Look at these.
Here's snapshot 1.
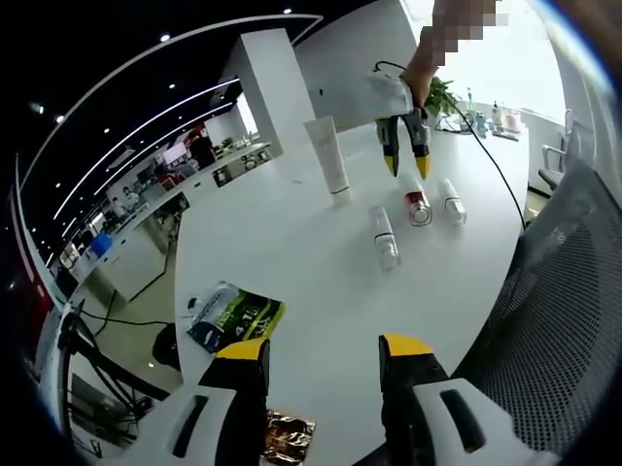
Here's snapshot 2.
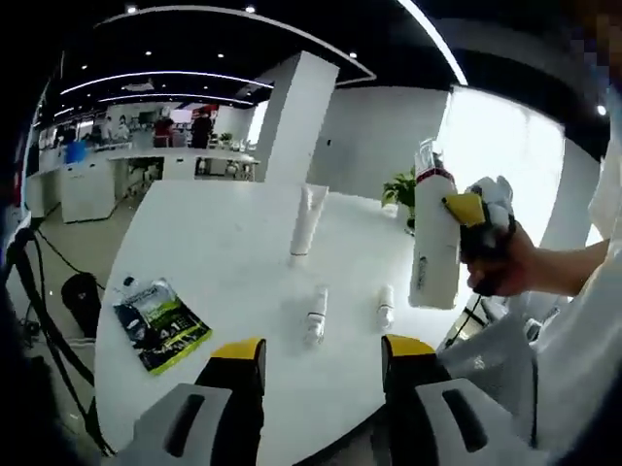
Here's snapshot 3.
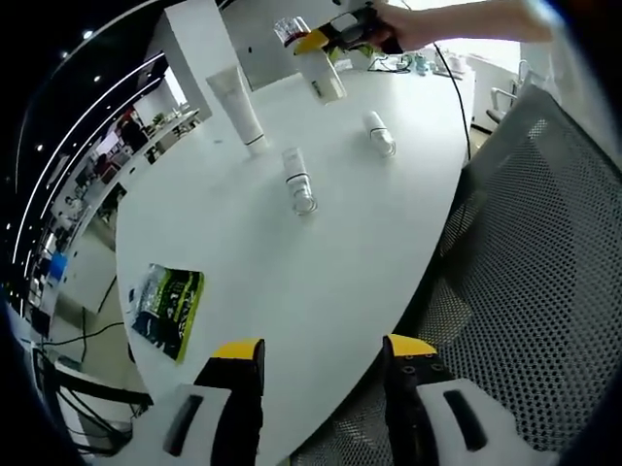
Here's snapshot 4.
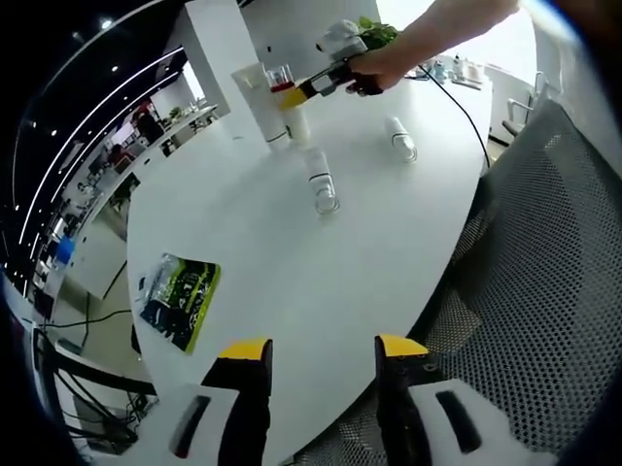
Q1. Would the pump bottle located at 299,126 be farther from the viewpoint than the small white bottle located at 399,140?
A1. yes

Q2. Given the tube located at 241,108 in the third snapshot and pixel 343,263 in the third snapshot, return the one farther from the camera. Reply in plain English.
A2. Measured from the camera, the farther of the tube located at 241,108 in the third snapshot and pixel 343,263 in the third snapshot is the tube located at 241,108 in the third snapshot.

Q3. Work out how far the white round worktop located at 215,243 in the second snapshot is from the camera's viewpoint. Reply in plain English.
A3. The white round worktop located at 215,243 in the second snapshot lies at roughly 44.3 cm from the camera.

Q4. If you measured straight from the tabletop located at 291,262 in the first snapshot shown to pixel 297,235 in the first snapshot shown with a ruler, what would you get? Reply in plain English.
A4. The distance separating the tabletop located at 291,262 in the first snapshot shown and pixel 297,235 in the first snapshot shown is roughly 7.4 cm.

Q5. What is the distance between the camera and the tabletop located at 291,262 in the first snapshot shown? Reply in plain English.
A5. The tabletop located at 291,262 in the first snapshot shown lies at roughly 32.5 cm from the camera.

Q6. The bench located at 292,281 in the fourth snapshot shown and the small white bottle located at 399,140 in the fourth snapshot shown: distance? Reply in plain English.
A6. The segment joining the bench located at 292,281 in the fourth snapshot shown and the small white bottle located at 399,140 in the fourth snapshot shown has a length of 25.1 cm.

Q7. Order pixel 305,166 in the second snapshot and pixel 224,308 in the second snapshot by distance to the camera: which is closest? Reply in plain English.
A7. Out of pixel 305,166 in the second snapshot and pixel 224,308 in the second snapshot, closest to the camera is pixel 224,308 in the second snapshot.

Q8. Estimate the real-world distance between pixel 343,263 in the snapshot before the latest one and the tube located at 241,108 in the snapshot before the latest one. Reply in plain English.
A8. The real-world distance between pixel 343,263 in the snapshot before the latest one and the tube located at 241,108 in the snapshot before the latest one is approximately 31.0 cm.

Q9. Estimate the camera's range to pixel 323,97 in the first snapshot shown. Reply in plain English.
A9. Along the camera's viewing axis, pixel 323,97 in the first snapshot shown is 299.2 cm out.

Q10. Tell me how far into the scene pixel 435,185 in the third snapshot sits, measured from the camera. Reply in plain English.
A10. The image puts pixel 435,185 in the third snapshot at a depth of 22.0 cm.

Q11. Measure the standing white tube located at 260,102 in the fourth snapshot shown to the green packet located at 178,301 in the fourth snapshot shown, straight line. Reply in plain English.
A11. The green packet located at 178,301 in the fourth snapshot shown lies at a distance from the standing white tube located at 260,102 in the fourth snapshot shown of about 33.4 cm.

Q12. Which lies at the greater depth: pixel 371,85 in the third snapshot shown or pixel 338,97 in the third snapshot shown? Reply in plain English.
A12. Of pixel 371,85 in the third snapshot shown and pixel 338,97 in the third snapshot shown, the more distant from the viewpoint is pixel 371,85 in the third snapshot shown.

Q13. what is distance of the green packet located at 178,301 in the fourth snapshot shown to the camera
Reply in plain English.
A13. Looking through the camera, the green packet located at 178,301 in the fourth snapshot shown is about 20.7 cm away.

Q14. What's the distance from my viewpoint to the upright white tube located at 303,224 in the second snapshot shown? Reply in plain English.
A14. The distance between the lens and the upright white tube located at 303,224 in the second snapshot shown is 42.6 cm.

